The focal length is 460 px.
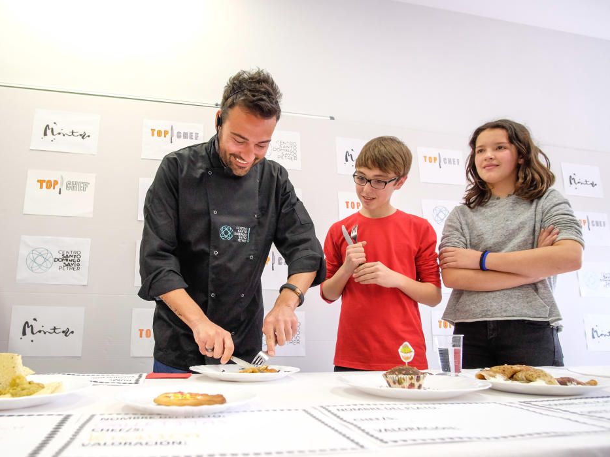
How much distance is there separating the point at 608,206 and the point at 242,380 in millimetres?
3098

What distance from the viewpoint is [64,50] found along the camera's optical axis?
240 cm

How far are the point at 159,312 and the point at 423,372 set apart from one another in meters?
0.87

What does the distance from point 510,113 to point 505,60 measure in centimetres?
40

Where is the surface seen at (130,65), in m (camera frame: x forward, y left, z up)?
(2.49, 0.94, 0.88)

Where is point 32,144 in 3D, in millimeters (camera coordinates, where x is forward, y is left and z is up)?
(2222, 1317, 406)

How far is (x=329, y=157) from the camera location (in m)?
2.64

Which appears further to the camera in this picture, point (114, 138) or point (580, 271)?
point (580, 271)

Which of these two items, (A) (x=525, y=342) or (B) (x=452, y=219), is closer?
(A) (x=525, y=342)

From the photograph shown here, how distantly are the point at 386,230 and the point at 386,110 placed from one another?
1366 mm

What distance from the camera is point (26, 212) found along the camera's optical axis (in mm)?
2153

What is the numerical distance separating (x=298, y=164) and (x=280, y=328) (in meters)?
1.48

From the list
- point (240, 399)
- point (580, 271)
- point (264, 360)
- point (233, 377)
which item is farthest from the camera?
point (580, 271)

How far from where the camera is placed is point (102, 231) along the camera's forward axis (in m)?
2.23

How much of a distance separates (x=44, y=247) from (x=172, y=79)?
1.11 metres

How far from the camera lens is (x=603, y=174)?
3180 mm

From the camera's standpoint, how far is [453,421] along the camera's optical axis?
64cm

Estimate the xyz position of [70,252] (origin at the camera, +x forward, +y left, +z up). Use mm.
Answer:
(2174, 1107, -116)

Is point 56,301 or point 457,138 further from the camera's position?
point 457,138

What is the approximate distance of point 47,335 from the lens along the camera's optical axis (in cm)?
209

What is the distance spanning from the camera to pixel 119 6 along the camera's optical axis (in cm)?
255

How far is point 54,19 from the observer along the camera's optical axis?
243 centimetres

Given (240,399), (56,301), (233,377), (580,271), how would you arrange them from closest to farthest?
1. (240,399)
2. (233,377)
3. (56,301)
4. (580,271)
